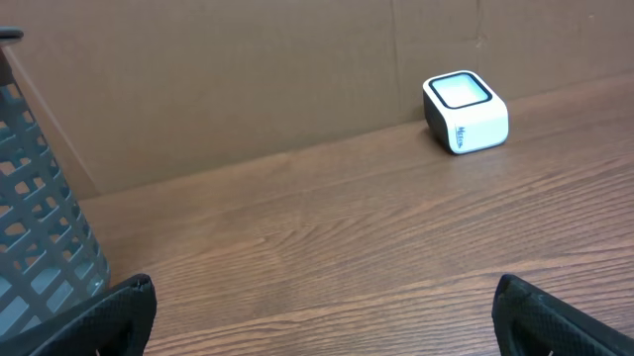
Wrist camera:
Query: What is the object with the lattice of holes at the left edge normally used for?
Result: It is normally used for holding or carrying things.
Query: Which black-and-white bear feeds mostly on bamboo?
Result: The giant panda
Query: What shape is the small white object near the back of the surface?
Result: It is roughly a cube with rounded edges.
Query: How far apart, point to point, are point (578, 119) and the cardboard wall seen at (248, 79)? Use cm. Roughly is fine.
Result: 54
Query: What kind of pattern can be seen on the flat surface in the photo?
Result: Wood grain
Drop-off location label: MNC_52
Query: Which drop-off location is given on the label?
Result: MNC_52
